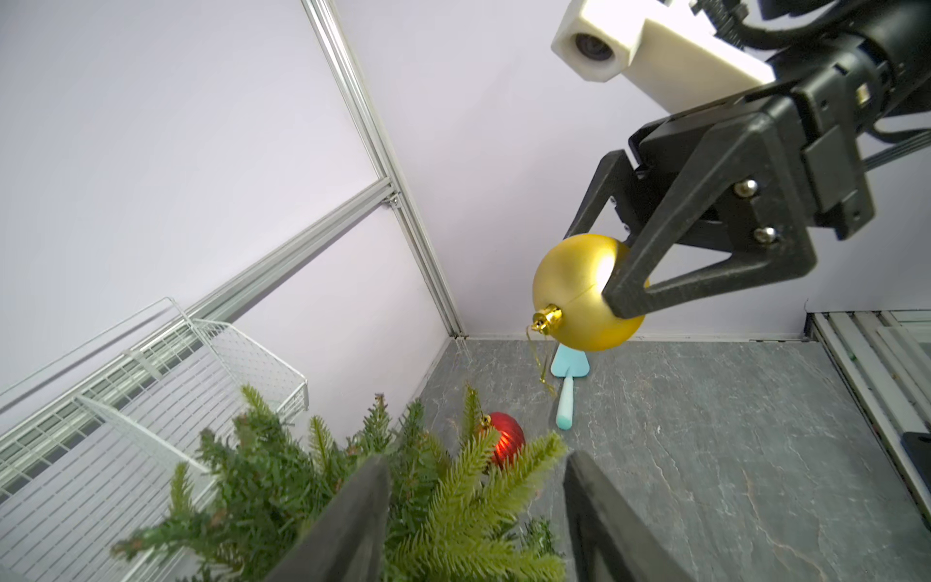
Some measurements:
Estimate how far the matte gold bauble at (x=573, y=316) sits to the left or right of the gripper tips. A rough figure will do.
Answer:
4 cm to the right
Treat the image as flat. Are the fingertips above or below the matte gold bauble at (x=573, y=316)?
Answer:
below
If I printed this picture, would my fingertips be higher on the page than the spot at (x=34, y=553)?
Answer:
yes
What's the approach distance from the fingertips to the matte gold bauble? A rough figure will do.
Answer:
5 cm
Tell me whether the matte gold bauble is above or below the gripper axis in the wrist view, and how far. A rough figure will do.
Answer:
2 cm up
